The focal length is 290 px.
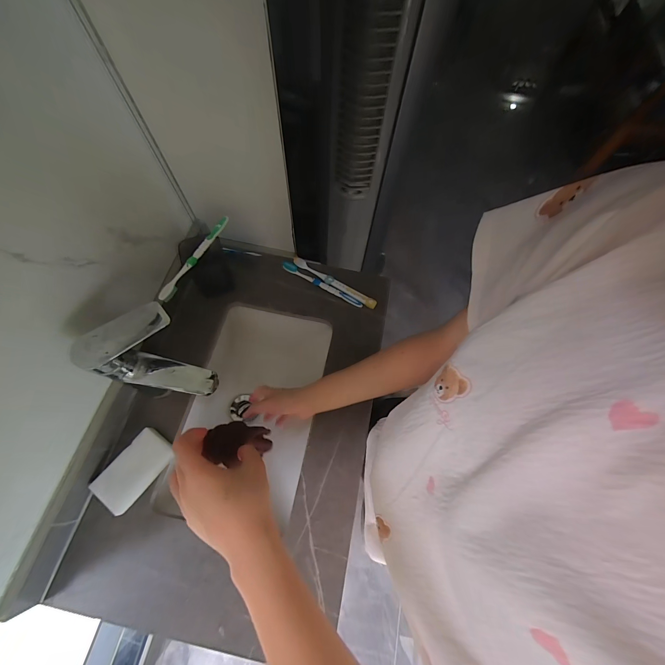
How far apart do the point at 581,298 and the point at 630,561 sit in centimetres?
13.2

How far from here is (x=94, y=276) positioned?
0.373 metres

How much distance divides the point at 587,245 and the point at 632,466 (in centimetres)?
12.3

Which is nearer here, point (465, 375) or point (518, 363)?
point (518, 363)

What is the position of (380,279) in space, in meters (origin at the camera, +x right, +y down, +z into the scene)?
(0.096, -0.104, 0.572)

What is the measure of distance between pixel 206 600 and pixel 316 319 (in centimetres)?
43.9

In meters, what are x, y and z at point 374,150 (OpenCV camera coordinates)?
(0.119, -0.517, 0.820)

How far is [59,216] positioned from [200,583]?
0.564 meters

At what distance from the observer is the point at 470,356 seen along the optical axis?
22.6cm

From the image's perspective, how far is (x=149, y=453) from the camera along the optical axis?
1.419 feet

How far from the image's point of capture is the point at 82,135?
0.384 metres

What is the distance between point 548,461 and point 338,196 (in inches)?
41.37

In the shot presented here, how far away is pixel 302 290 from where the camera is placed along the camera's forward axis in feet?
1.846

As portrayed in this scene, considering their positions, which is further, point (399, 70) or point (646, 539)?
point (399, 70)

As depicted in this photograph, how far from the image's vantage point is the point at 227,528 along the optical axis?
234 mm

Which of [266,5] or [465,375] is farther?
[266,5]

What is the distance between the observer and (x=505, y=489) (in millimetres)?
175

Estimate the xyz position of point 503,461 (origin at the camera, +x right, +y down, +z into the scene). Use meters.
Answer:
(0.105, 0.079, 0.178)

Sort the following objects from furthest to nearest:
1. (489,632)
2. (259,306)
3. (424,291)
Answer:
(424,291), (259,306), (489,632)

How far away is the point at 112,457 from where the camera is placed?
0.433 m

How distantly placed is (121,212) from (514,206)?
0.562m

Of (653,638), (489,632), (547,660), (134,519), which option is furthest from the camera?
(134,519)

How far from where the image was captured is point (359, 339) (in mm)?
543
